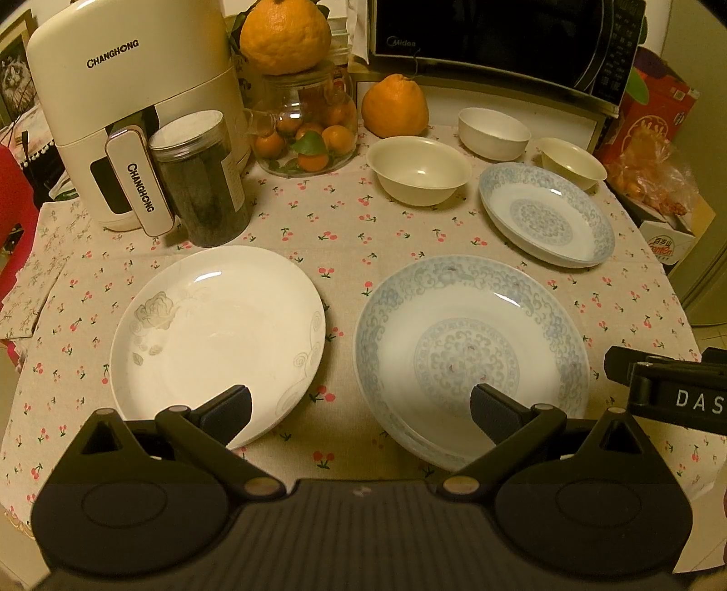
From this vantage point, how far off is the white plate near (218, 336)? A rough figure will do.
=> 24 cm.
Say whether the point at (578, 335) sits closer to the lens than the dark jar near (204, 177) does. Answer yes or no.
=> Yes.
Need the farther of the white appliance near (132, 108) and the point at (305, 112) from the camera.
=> The point at (305, 112).
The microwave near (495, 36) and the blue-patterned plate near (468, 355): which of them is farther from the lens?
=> The microwave.
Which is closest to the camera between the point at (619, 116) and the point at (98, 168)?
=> The point at (98, 168).
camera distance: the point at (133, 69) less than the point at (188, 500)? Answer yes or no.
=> No.
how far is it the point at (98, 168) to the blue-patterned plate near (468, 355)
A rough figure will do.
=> 38 cm.
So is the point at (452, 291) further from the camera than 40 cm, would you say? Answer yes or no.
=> No.
